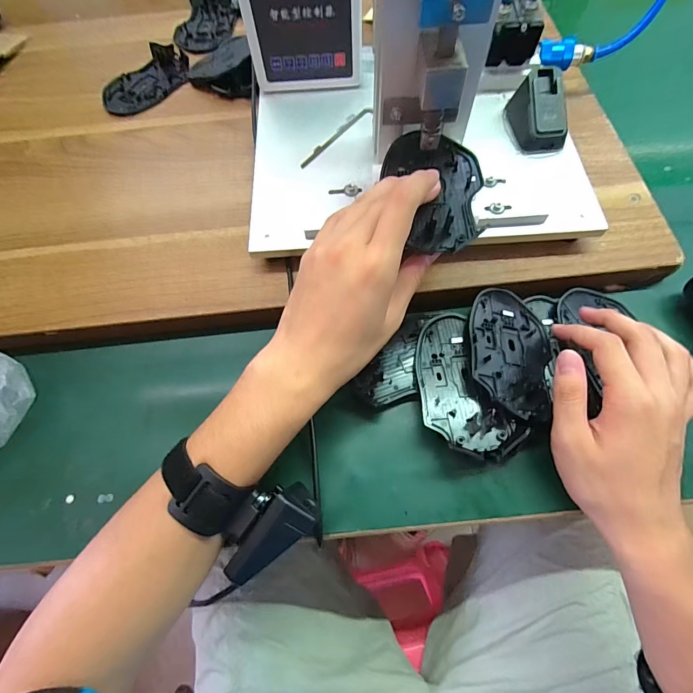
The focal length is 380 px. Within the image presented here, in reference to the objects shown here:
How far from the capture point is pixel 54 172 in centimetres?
40.5

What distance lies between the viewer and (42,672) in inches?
8.38

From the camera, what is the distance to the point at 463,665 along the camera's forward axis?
1.270ft

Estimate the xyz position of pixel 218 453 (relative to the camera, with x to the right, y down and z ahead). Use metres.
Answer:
(-0.079, 0.066, 0.233)

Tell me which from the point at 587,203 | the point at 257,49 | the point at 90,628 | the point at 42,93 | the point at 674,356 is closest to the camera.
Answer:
the point at 90,628

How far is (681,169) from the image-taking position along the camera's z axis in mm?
403

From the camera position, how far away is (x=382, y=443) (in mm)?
306

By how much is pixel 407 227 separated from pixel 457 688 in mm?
444

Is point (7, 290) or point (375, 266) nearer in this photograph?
point (375, 266)

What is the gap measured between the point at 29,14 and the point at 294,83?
463 mm

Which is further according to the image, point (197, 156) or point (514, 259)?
point (197, 156)

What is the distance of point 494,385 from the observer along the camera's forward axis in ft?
0.926

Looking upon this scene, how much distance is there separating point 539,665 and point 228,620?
30.3 cm

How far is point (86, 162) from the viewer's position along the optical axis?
0.409 metres

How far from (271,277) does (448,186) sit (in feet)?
0.536

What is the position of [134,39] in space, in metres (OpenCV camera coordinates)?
(-0.280, -0.406, 0.498)

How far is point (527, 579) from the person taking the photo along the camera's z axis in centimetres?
39.5

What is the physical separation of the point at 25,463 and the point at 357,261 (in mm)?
309

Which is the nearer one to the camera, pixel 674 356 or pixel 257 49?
pixel 674 356

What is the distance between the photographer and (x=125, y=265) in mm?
347

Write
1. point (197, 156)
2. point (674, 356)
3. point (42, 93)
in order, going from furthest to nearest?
point (42, 93)
point (197, 156)
point (674, 356)

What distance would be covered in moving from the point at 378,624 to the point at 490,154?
0.534 m

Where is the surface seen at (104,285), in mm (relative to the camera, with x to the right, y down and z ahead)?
(-218, -55, 339)
